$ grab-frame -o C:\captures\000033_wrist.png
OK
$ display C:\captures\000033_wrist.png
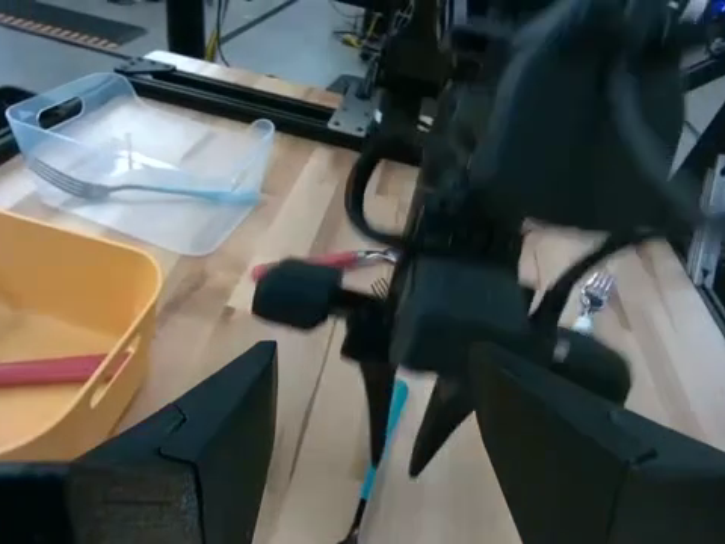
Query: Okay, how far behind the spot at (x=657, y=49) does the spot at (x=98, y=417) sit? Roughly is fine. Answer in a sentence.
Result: The distance from the camera to the spot at (x=98, y=417) minus the distance to the spot at (x=657, y=49) comes out to 88 millimetres.
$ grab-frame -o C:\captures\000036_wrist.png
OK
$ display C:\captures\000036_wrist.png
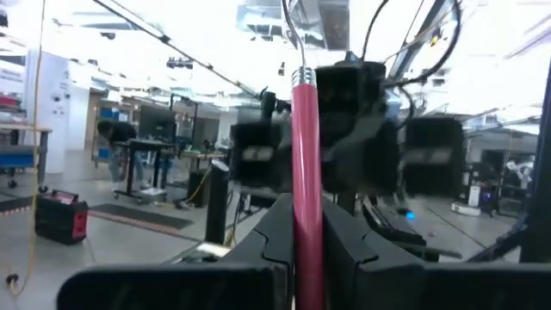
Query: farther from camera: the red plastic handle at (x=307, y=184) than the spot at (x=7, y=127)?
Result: Nope
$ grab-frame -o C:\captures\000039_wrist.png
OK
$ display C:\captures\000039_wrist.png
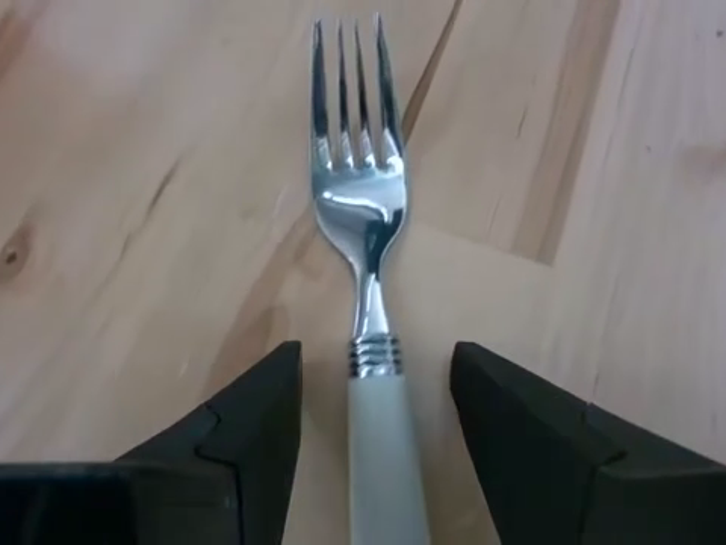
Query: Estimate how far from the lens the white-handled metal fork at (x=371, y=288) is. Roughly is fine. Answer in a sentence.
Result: From where the picture was taken, the white-handled metal fork at (x=371, y=288) is about 100 millimetres away.
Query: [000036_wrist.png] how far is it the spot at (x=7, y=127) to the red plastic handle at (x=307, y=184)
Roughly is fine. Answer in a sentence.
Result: The actual distance between the spot at (x=7, y=127) and the red plastic handle at (x=307, y=184) is close to 4586 millimetres.
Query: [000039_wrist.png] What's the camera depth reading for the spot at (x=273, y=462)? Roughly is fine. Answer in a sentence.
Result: The spot at (x=273, y=462) lies at roughly 74 millimetres from the camera.
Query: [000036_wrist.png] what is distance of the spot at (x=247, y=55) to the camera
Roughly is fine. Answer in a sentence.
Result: The camera sees the spot at (x=247, y=55) at a depth of 4733 millimetres.
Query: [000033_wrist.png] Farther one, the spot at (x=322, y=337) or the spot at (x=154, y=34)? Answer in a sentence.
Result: Of the spot at (x=322, y=337) and the spot at (x=154, y=34), the more remote from the camera is the spot at (x=154, y=34).
